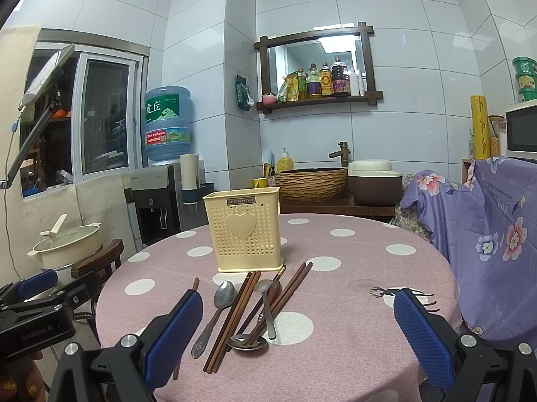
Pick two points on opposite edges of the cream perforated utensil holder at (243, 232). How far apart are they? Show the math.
Real size ≈ 13.1 cm
Edges: (211, 232), (279, 228)
Size in the image = √((279 - 211)² + (232 - 228)²) = 68 px
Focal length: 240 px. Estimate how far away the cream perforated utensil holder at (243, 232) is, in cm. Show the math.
Depth = focal length × real size / size in the image = 240 × 13.1 / 68 = 46.2 cm
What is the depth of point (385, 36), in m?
1.053
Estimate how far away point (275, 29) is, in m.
1.222
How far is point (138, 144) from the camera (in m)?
1.091
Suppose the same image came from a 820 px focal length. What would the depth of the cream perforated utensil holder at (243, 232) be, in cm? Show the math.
Depth = focal length × real size / size in the image = 820 × 13.1 / 68 = 158.0 cm
